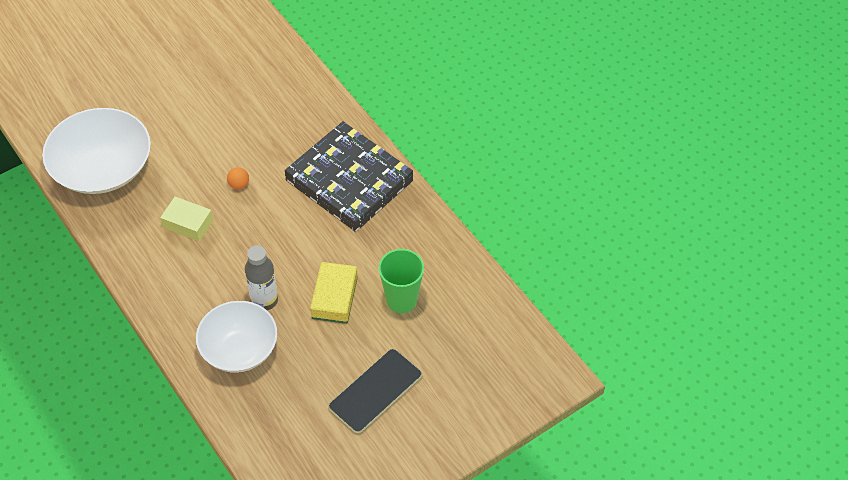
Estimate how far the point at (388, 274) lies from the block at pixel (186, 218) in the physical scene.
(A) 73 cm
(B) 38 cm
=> B
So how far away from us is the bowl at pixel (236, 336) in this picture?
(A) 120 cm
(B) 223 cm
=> B
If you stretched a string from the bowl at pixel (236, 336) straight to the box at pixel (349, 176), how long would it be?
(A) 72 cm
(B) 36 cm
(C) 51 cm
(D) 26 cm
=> B
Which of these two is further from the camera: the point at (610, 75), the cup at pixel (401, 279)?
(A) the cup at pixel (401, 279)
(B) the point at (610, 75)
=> B
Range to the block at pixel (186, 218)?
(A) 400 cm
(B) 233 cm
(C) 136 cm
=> B
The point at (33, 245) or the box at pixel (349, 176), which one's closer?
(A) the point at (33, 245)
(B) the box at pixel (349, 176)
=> B
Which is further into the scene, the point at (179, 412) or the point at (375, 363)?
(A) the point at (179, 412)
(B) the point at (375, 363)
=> A
